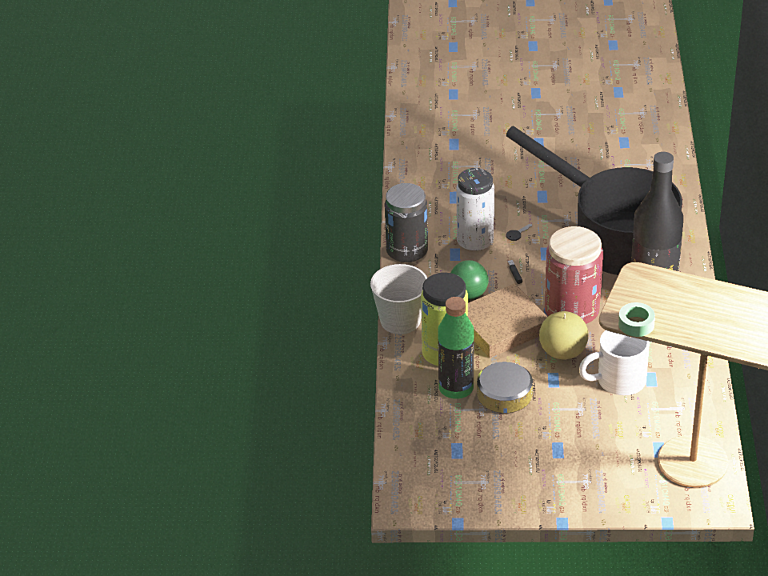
1. From where this photo was taken, how far away is the plug at pixel <515, 272> in m? Tell me briefly.
Maybe 3.30 metres.
2. Depth order question: does the surface at <222, 470> come after the ball at pixel <472, 278> going away from the camera?
yes
3. In this photo, does the jar at pixel <475, 209> lie less than 5 metres from the point the shot was taken from?
yes
4. How far off is the surface at <224, 421> from whoever took this picture in m? Tell me briefly.
I'd say 4.26 metres.
5. Depth to the cup at pixel <398, 297>, please. I need it in m. Tell me briefly.
3.24 metres.
6. Tell me how far it is between the plug at pixel <515, 272> and the ball at pixel <472, 278>. I need it in m. Tell me briefly.
Looks like 0.11 metres.
